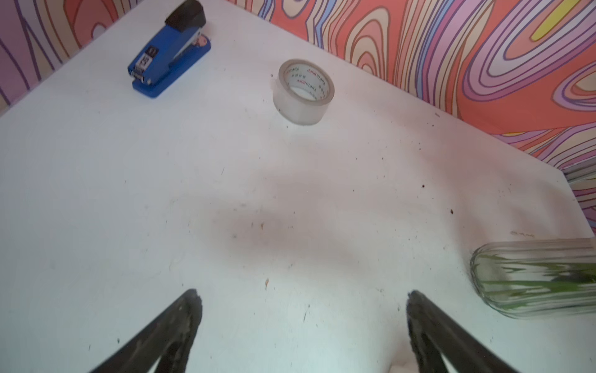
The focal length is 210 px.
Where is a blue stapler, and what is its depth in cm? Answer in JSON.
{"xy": [172, 51], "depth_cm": 29.0}
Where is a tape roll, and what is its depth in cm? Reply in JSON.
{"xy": [296, 100], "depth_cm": 31.7}
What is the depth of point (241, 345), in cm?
20.9
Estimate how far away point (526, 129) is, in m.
0.567
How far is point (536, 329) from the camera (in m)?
0.339
